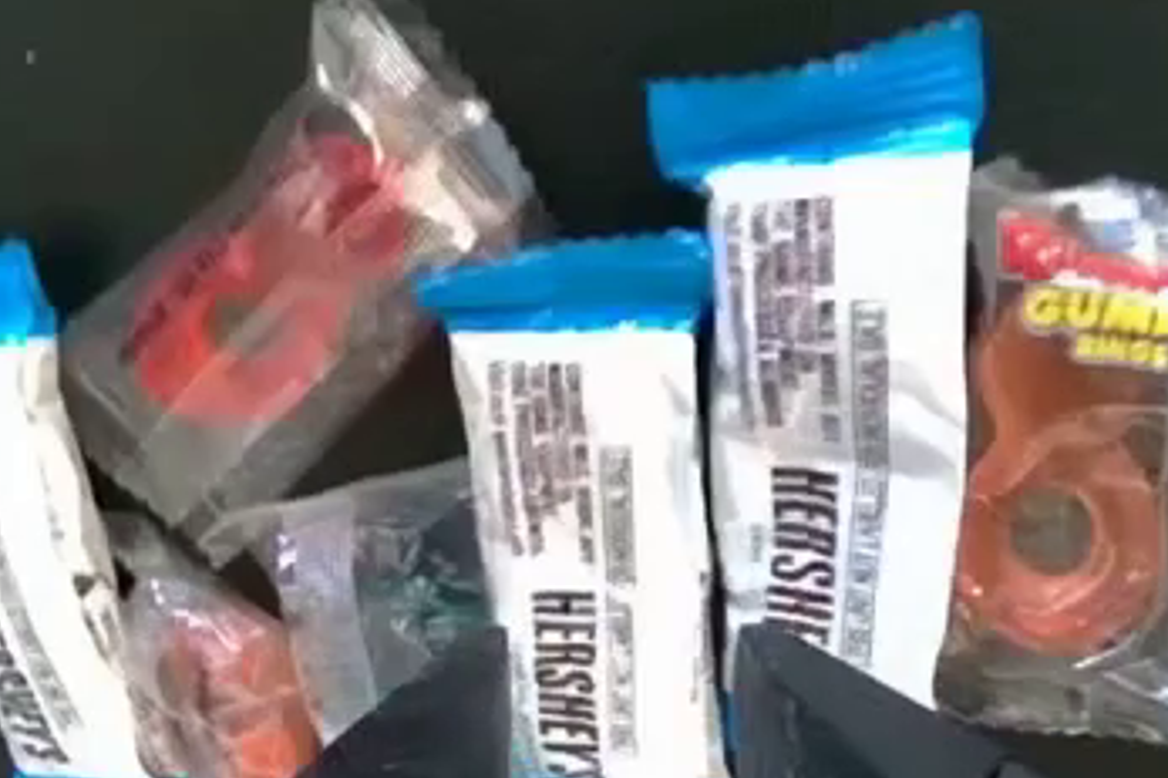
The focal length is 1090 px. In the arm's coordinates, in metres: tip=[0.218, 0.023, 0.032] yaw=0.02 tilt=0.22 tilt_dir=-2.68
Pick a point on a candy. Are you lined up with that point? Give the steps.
Candy: pixel (580, 516)
Spot straight below the gripper: (658, 571)
Offset right in the picture ≈ -0.010 m
Offset up in the picture ≈ 0.006 m
Picture right, in the arm's axes = (cos(yaw), sin(yaw)) = (cos(0.02), sin(0.02)) = (1.000, 0.020)
Picture up, in the arm's axes = (-sin(yaw), cos(yaw)) = (-0.020, 1.000)
Move = offset right * picture right + offset up * picture up = -0.010 * (1.000, 0.020) + 0.006 * (-0.020, 1.000) = (-0.010, 0.006) m
Target = tip + move = (0.218, 0.023) + (-0.010, 0.006) = (0.208, 0.029) m
Distance to move = sqrt((-0.010)^2 + 0.006^2) = 0.012 m
Lined up (within 0.02 m)? 0.012 < 0.02, so yes
